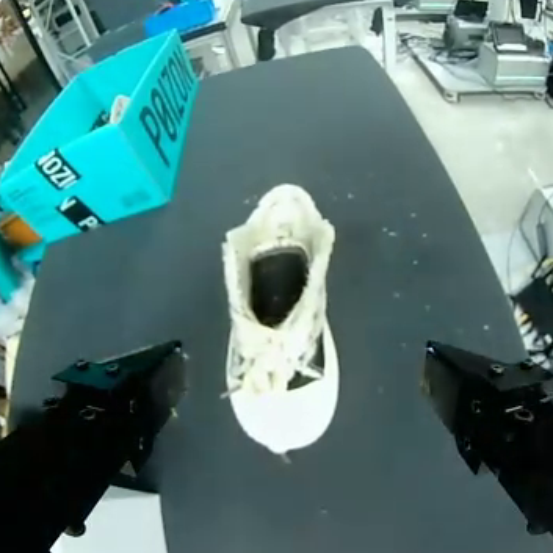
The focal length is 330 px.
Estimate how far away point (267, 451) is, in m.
0.253
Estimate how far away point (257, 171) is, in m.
0.469
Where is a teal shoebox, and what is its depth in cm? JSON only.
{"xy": [96, 162], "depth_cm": 37.8}
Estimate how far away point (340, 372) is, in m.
0.288
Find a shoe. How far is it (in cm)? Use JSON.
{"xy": [281, 348], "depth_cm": 23.4}
